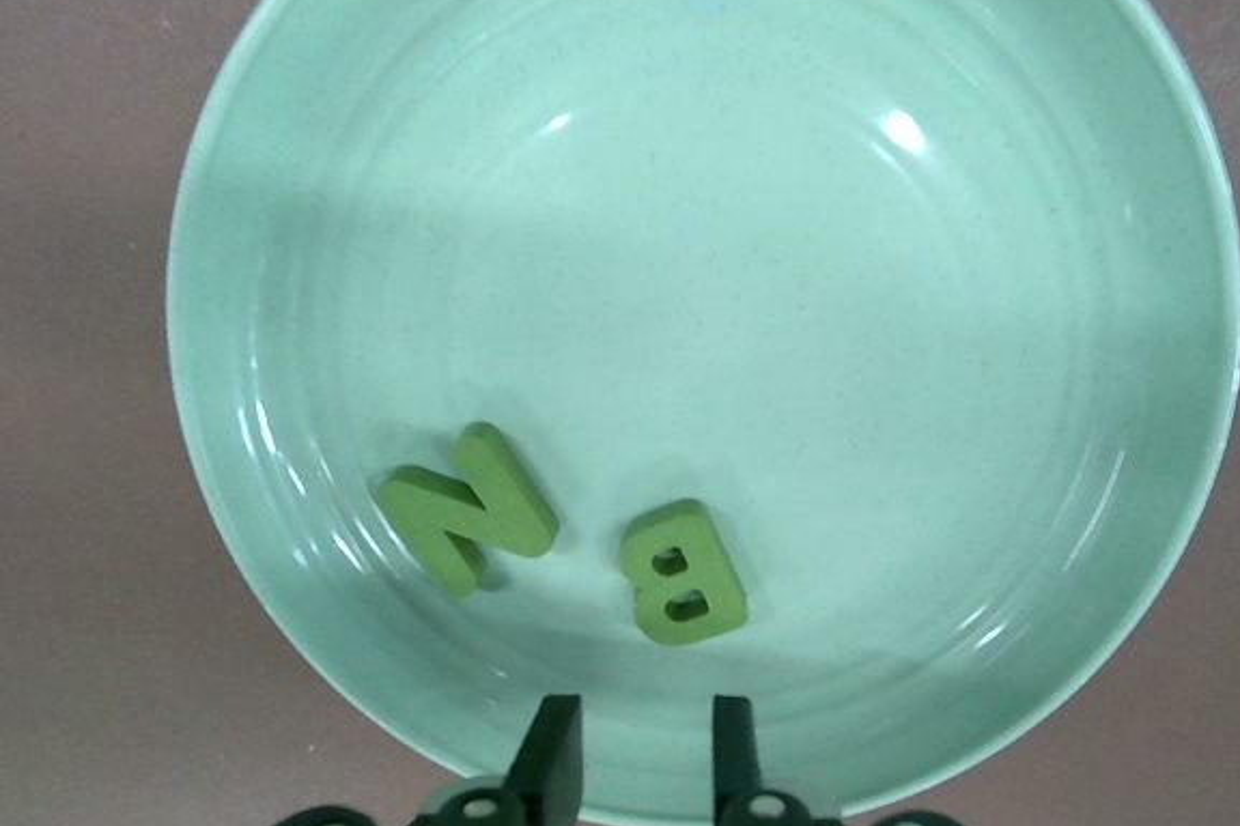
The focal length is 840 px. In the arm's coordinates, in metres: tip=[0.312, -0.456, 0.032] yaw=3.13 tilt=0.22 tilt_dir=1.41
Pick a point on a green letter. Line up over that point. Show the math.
Green letter: at (692, 596)
Spot straight below the gripper: (657, 676)
Error right in the image ≈ 0.009 m
Error up in the image ≈ 0.021 m
Image right, in the arm's axes = (cos(yaw), sin(yaw)) = (cos(3.13), sin(3.13)) = (-1.000, 0.012)
Image up, in the arm's axes = (-sin(yaw), cos(yaw)) = (-0.012, -1.000)
Move = error right · image right + error up · image up = 0.009 · (-1.000, 0.012) + 0.021 · (-0.012, -1.000) = (-0.009, -0.021) m
New position = tip + move = (0.312, -0.456) + (-0.009, -0.021) = (0.303, -0.477) m
Length of the move = √((-0.009)² + (-0.021)²) = 0.023 m
Lined up to begin with (within 0.02 m)? 0.023 ≥ 0.02, so no
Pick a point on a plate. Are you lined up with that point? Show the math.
Plate: at (829, 246)
Spot straight below the gripper: (657, 676)
Error right in the image ≈ 0.038 m
Error up in the image ≈ 0.098 m
Image right, in the arm's axes = (cos(yaw), sin(yaw)) = (cos(3.13), sin(3.13)) = (-1.000, 0.012)
Image up, in the arm's axes = (-sin(yaw), cos(yaw)) = (-0.012, -1.000)
Move = error right · image right + error up · image up = 0.038 · (-1.000, 0.012) + 0.098 · (-0.012, -1.000) = (-0.039, -0.098) m
New position = tip + move = (0.312, -0.456) + (-0.039, -0.098) = (0.273, -0.554) m
Length of the move = √((-0.039)² + (-0.098)²) = 0.105 m
Lined up (within 0.02 m)? 0.105 ≥ 0.02, so no
